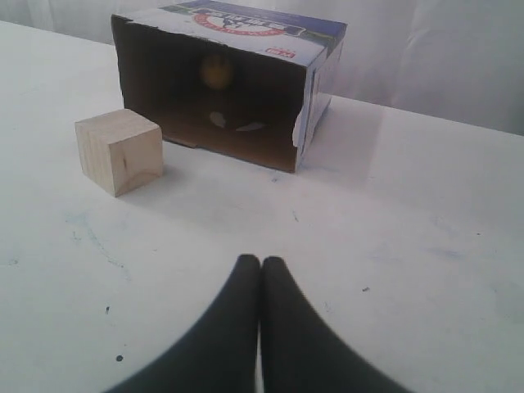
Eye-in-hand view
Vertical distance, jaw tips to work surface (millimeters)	165
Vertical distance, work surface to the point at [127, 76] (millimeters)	70
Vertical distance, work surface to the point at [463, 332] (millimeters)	0
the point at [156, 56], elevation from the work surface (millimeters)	84
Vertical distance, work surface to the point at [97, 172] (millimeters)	17
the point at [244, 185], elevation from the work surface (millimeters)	0
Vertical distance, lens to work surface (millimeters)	258
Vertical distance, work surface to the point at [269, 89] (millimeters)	18
